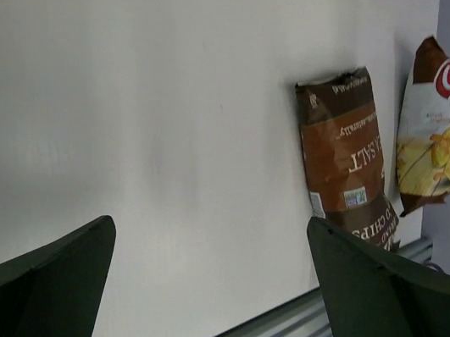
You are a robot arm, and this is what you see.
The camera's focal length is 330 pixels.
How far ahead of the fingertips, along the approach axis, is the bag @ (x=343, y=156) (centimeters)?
16.5 centimeters
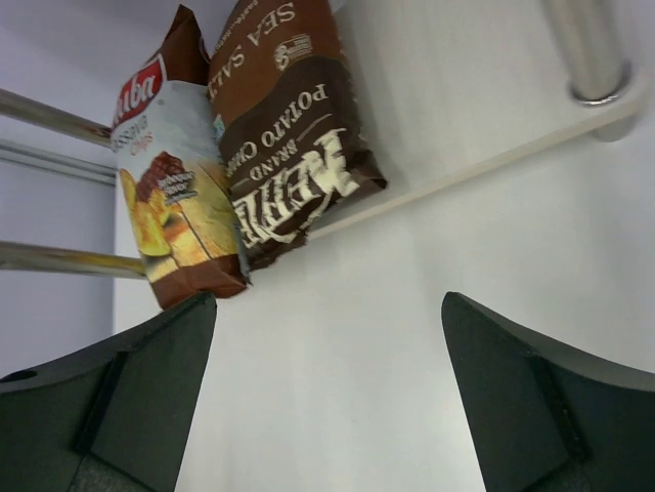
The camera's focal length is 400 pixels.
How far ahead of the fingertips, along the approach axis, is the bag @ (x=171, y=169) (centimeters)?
21.0 centimeters
